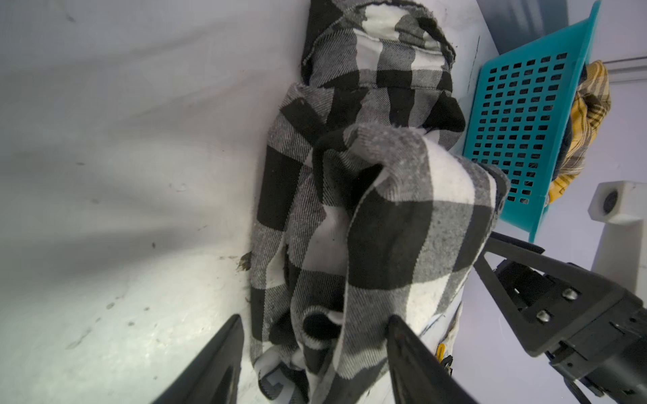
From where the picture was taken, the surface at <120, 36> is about 0.080m away.
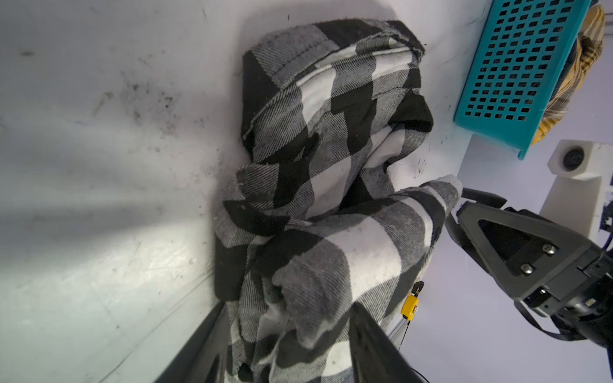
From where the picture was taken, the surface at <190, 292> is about 0.128m away.
